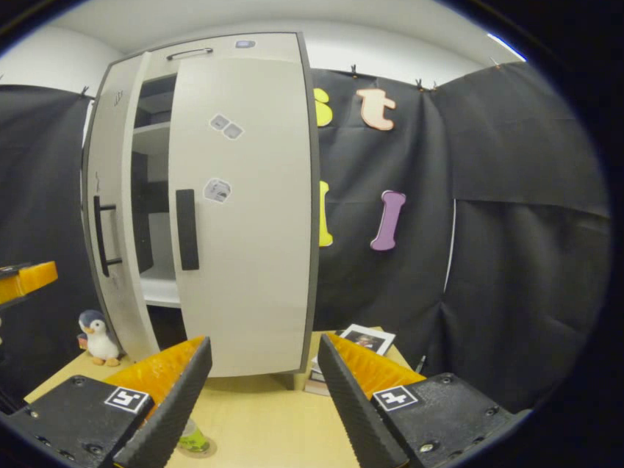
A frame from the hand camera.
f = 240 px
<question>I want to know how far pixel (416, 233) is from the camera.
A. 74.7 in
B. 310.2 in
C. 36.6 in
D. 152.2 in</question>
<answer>C</answer>
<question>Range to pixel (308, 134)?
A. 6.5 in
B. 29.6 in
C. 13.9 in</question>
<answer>C</answer>
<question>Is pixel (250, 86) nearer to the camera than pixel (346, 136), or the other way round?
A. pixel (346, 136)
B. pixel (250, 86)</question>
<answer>B</answer>
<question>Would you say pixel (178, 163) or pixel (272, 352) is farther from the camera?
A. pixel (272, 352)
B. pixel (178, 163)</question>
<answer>A</answer>
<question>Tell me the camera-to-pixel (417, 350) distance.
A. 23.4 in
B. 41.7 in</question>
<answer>B</answer>
